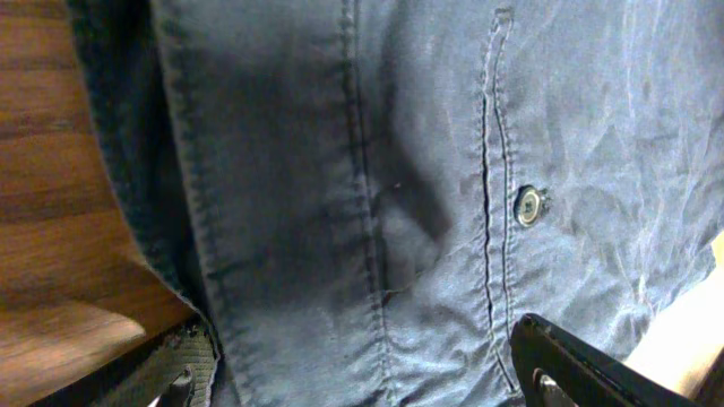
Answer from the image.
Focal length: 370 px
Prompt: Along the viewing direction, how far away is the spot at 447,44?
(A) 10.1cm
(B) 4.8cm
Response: (A) 10.1cm

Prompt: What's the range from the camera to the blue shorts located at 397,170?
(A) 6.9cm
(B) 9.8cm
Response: (B) 9.8cm

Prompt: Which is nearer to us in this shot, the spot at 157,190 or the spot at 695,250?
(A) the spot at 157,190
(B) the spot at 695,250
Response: (A) the spot at 157,190

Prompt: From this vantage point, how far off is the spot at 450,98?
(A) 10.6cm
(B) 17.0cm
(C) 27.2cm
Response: (A) 10.6cm

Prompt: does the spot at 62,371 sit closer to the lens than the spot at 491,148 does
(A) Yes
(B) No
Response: (A) Yes

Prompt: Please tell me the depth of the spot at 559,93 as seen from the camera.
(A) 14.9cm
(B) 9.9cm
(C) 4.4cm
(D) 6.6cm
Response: (A) 14.9cm

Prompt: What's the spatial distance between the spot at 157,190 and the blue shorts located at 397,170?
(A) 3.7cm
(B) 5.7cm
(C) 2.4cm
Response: (B) 5.7cm

